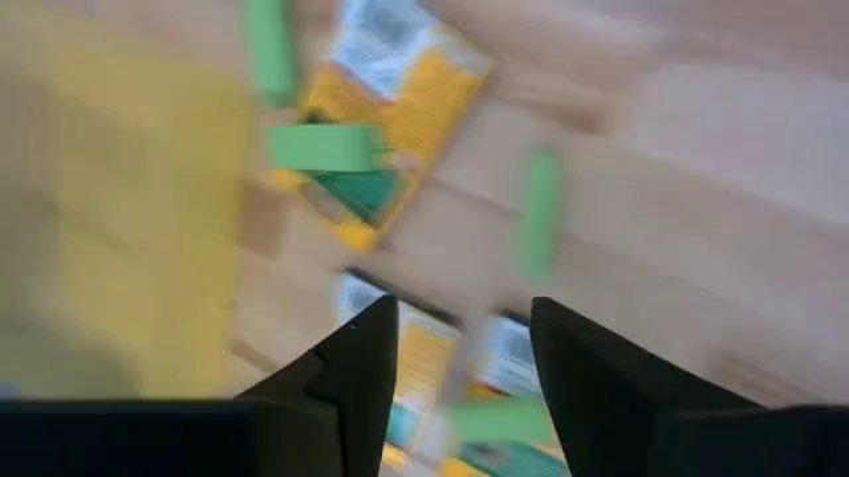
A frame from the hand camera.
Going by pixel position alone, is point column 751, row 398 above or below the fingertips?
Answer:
below
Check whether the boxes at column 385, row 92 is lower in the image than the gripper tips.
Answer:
no
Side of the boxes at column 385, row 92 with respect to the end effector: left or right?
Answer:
left
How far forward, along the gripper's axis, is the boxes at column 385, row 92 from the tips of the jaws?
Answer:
113 mm
